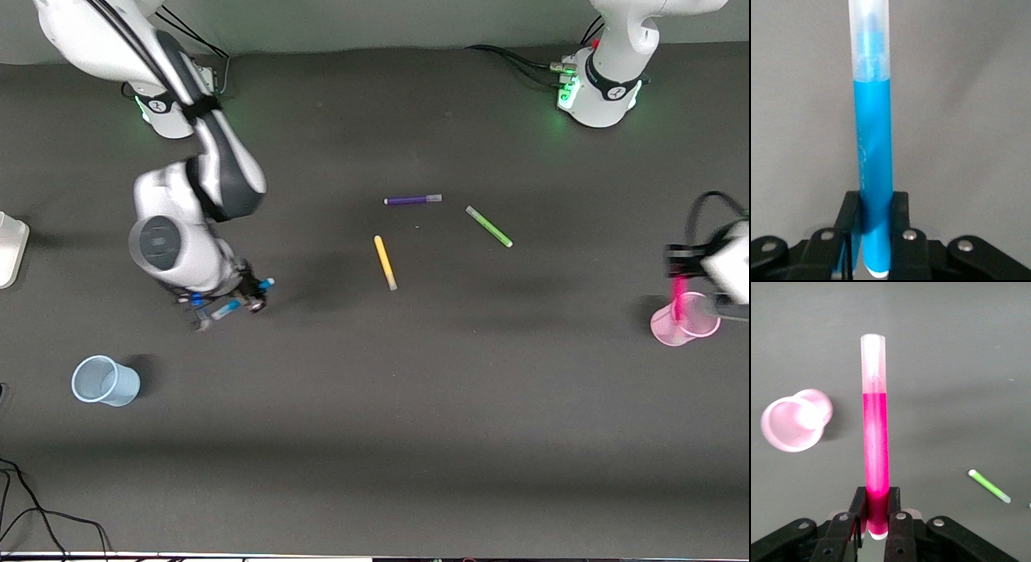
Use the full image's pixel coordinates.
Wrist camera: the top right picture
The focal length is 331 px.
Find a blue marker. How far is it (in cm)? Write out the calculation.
Pixel: (871, 124)
Opposite edges: (857, 133), (891, 133)
Size in pixels = 891 - 857 = 34 px
True size: about 1.5 cm
Distance = focal length * true size / size in pixels = 331 * 1.5 / 34 = 14.6 cm
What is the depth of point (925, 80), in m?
0.272
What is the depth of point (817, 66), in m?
0.260
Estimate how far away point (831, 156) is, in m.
0.284
